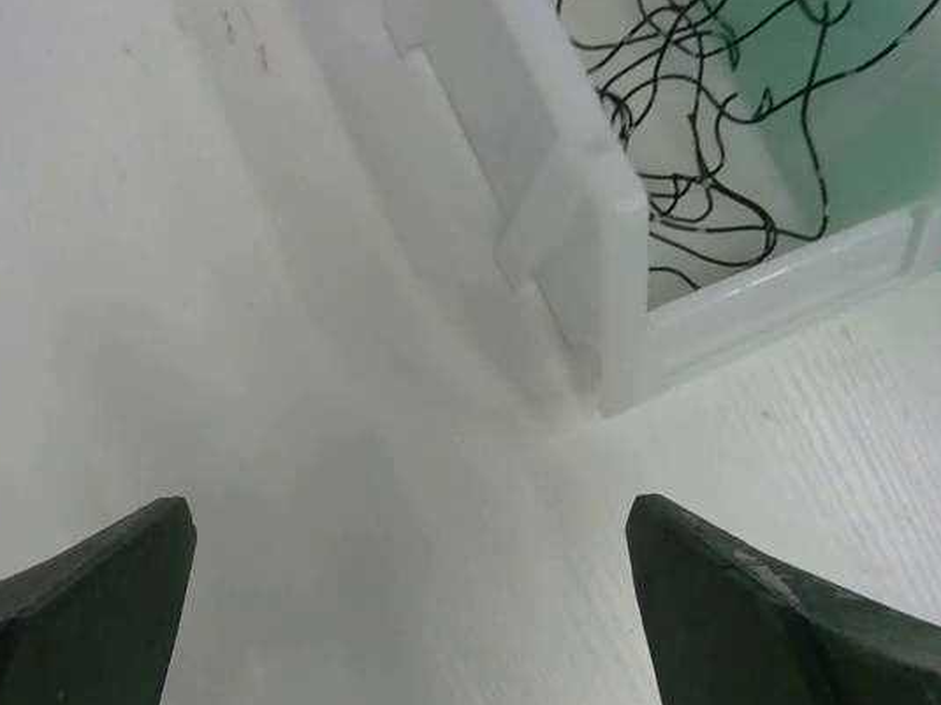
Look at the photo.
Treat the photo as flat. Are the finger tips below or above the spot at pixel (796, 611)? above
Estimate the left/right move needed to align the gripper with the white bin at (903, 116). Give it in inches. right 5.5 inches
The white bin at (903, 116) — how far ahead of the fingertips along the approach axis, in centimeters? around 12.1 centimeters
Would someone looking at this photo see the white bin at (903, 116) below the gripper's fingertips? no
